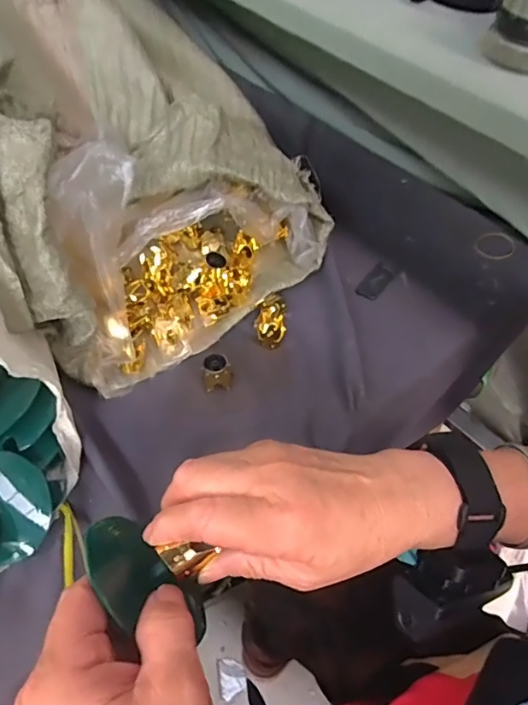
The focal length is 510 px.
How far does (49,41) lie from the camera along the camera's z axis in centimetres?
52.6

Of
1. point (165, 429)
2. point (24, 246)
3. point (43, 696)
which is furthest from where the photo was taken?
point (165, 429)

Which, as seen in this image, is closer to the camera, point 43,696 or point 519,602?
point 43,696

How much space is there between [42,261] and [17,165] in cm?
6.4

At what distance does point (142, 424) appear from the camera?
1.396 ft

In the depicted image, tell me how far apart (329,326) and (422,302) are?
0.363ft

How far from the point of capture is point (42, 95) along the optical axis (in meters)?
0.490

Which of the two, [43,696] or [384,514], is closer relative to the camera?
[43,696]

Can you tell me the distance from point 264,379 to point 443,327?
192 mm

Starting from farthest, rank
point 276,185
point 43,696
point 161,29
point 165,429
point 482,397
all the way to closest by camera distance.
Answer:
point 482,397, point 161,29, point 276,185, point 165,429, point 43,696

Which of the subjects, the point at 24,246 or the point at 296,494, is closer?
the point at 296,494

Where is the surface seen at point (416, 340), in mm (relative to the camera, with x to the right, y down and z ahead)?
(149, -10, 497)

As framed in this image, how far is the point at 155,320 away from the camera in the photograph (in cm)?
47.9

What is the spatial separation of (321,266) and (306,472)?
32.1 centimetres

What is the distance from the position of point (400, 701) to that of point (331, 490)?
146mm

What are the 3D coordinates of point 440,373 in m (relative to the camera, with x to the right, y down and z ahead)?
(0.175, 0.022, 0.502)

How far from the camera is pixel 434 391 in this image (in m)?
0.504

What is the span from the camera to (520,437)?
0.980 m

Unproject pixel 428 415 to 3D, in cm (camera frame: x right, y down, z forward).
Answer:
(16.7, 6.5, 51.0)

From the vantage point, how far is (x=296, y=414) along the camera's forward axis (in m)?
0.424

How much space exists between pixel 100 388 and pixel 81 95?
0.306m

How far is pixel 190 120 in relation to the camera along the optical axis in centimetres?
48.9

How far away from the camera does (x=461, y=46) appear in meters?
0.447
